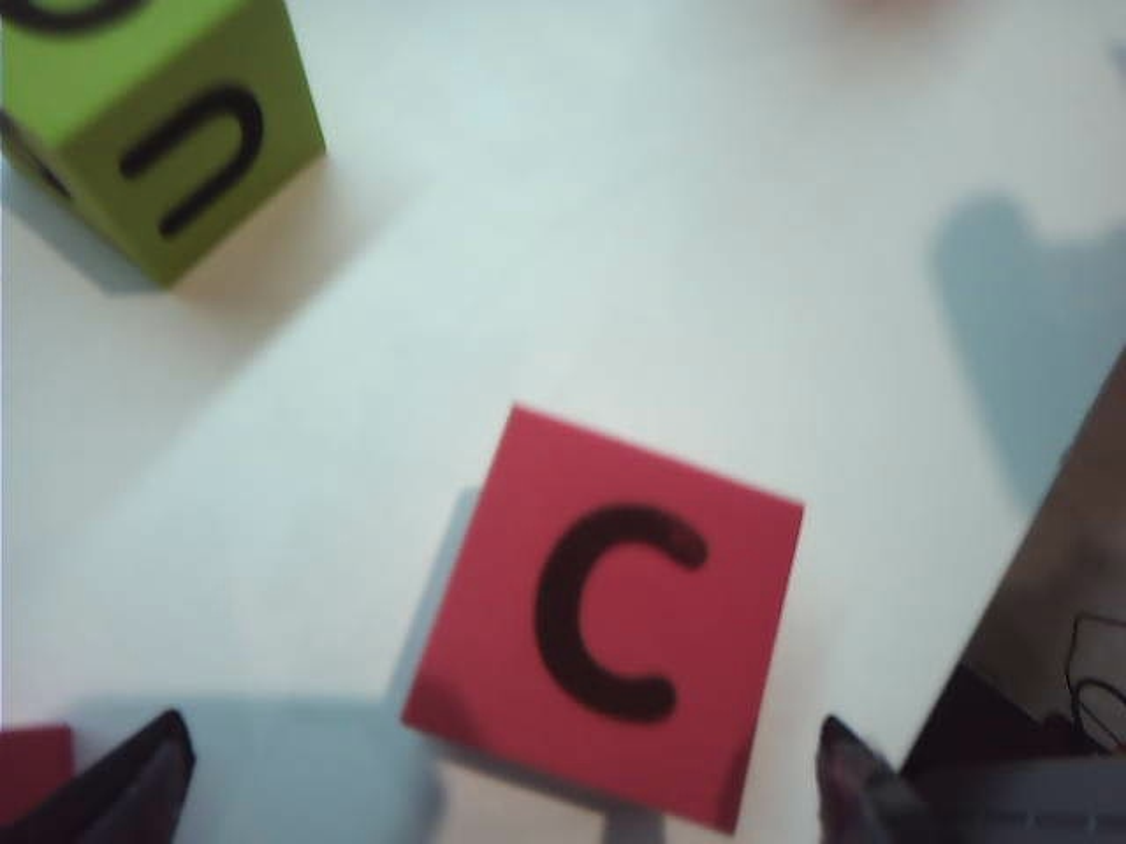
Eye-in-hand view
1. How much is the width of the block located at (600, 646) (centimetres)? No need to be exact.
5 cm
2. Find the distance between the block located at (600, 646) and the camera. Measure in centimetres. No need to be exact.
12 cm
